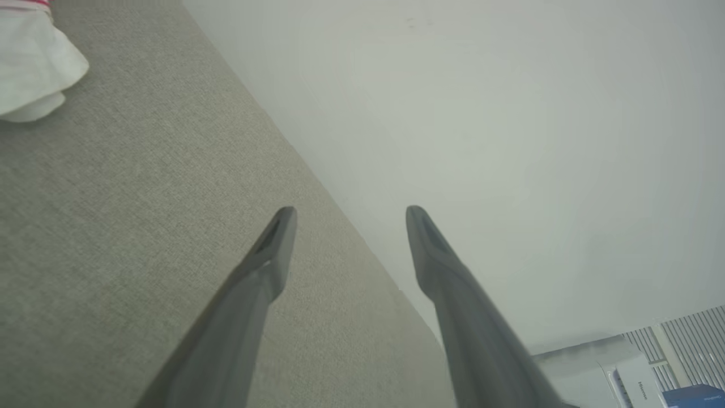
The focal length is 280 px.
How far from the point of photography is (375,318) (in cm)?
40.8

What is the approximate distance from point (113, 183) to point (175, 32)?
224 mm

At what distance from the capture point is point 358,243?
1.598 ft

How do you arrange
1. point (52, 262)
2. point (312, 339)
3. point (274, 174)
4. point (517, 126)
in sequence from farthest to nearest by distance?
1. point (517, 126)
2. point (274, 174)
3. point (312, 339)
4. point (52, 262)

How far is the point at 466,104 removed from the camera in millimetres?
585

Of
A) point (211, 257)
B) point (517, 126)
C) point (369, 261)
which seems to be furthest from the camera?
point (517, 126)

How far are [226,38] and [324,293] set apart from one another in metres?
0.517

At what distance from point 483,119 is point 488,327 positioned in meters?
0.623

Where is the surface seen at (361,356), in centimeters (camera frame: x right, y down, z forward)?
(0.2, 19.7, 33.5)

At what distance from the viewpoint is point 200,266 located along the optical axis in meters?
0.204

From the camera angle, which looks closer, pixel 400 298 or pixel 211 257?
pixel 211 257

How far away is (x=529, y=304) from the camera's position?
92.3 cm

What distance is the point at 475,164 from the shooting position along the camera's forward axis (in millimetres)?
657

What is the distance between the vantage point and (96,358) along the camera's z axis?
0.438 ft

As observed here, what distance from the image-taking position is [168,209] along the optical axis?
0.655 ft

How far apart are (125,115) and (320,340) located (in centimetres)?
26.2

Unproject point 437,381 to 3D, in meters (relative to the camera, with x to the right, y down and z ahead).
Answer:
(0.152, 0.367, 0.534)

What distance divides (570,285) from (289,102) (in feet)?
3.316

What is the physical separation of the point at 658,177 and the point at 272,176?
0.922 meters

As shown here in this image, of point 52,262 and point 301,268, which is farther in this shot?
point 301,268

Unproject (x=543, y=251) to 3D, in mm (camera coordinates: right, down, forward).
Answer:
(538, 168, 799)

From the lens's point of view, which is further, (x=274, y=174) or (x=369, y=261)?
(x=369, y=261)

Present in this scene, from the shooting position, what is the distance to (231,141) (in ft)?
0.984
